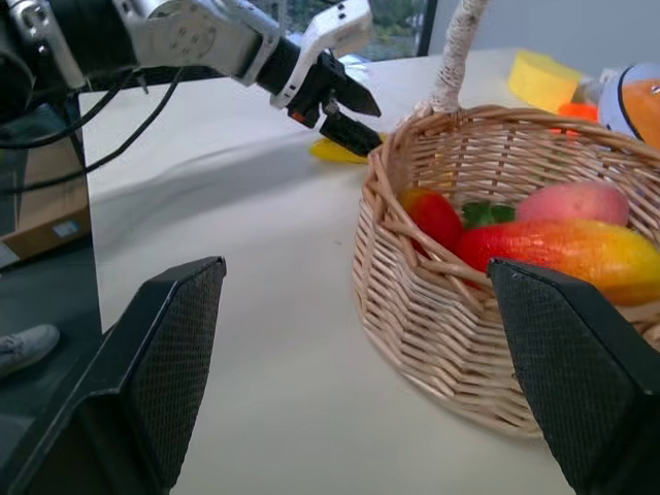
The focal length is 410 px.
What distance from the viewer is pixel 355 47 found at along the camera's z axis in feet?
1.11

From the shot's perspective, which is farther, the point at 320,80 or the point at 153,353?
the point at 320,80

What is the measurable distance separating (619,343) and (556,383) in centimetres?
1.5

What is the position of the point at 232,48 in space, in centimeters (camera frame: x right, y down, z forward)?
(-7.0, -15.0, 30.7)

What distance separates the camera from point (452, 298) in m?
0.18

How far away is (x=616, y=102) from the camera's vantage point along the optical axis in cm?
40.7

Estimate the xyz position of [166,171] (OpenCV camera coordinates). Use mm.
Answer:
(-154, -73, 395)

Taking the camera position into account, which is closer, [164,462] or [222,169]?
[164,462]

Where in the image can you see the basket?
[454, 310]

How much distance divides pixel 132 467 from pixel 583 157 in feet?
1.07

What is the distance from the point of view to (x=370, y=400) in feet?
0.74

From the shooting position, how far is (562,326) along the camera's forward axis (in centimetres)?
7.3

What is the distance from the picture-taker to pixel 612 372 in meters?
0.06

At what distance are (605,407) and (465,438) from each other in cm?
16.8

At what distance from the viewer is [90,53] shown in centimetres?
24.9

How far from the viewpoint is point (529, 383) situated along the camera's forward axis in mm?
83

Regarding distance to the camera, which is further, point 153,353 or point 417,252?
point 417,252
